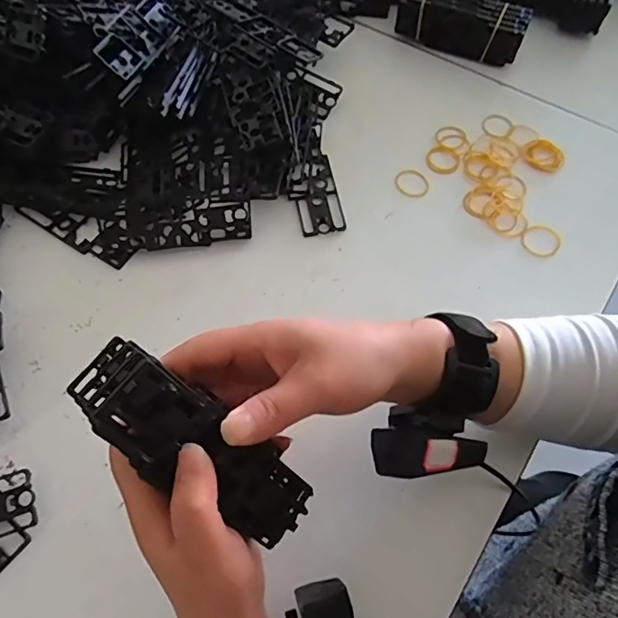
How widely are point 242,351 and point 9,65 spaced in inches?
15.03

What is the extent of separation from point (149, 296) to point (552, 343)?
0.300m

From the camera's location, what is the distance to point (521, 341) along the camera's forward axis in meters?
0.307

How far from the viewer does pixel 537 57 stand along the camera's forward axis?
1.955ft

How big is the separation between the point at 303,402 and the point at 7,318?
11.74 inches

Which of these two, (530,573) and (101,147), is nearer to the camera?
(530,573)

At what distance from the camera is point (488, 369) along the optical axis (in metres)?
0.291

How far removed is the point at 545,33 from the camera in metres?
0.585

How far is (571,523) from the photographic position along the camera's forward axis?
0.271 metres

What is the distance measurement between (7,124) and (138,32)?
14.9cm

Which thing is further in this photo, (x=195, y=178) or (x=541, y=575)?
(x=195, y=178)

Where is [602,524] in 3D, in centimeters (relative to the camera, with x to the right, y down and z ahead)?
(13.6, 10.1, 23.9)

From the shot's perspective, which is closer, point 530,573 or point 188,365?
point 188,365

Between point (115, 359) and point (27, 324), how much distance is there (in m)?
0.230

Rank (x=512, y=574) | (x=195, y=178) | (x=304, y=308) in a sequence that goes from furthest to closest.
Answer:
1. (x=195, y=178)
2. (x=304, y=308)
3. (x=512, y=574)

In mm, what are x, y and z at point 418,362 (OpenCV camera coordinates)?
(57, 29, 274)

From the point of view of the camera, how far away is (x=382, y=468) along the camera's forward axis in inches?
11.88

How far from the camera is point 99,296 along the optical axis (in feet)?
1.397

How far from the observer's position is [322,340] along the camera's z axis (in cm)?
25.4

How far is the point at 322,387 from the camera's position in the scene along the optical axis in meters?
0.247

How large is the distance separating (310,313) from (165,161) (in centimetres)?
19.9

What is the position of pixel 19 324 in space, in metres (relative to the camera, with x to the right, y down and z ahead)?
(-0.234, 0.013, 0.414)

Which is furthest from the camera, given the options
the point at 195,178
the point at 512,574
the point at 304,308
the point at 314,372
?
the point at 195,178
